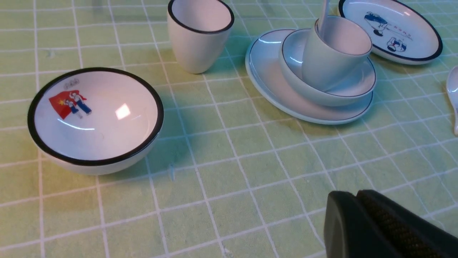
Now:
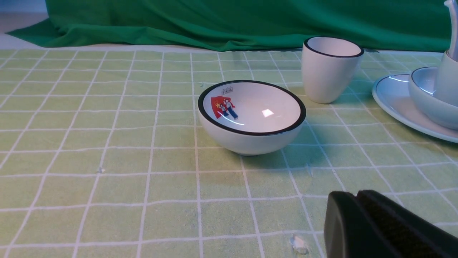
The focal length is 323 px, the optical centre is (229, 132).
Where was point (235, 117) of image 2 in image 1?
[88, 112]
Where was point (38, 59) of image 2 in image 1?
out of view
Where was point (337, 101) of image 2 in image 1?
[210, 69]
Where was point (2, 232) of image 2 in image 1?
out of view
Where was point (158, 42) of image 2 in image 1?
out of view
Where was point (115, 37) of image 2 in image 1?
out of view
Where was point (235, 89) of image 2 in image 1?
[83, 80]
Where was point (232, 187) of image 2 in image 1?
[83, 213]
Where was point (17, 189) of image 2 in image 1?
out of view
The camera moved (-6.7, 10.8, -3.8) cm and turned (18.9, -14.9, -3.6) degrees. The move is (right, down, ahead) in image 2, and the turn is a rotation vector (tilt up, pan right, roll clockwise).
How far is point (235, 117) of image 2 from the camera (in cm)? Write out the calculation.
Same point in image 1: (88, 112)
Lens distortion: small
With the camera's turn undone = (88, 112) rotated by (-18.9, 14.9, 3.6) degrees = (176, 213)
Shift in y = 213 - 117 = 96 px
Pixels from centre = 213 - 132 = 81 px
Depth = (focal length * move down - pixels from centre * move ahead) / shift = (323 * 10.8 - 81 * (-3.8)) / 96 = (3488.4 - (-307.8)) / 96 = 3796.2 / 96 = 39.5 cm
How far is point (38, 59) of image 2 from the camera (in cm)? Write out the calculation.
Same point in image 1: out of view, so can't triangulate
Depth by eye ≈ 54.8 cm
